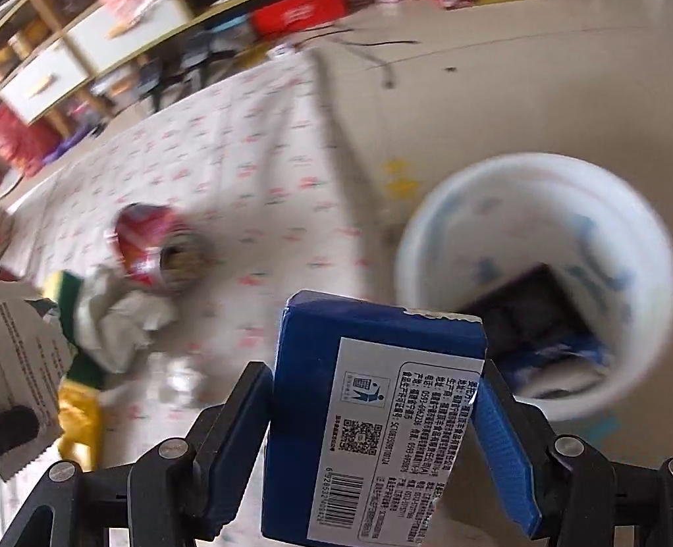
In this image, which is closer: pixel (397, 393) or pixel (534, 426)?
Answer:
Pixel (534, 426)
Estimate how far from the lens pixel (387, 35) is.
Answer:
About 93.0 centimeters
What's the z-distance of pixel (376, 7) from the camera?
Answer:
About 102.8 centimeters
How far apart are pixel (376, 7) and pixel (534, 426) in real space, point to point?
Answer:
About 126.4 centimeters
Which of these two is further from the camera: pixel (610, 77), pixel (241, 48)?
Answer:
Pixel (241, 48)
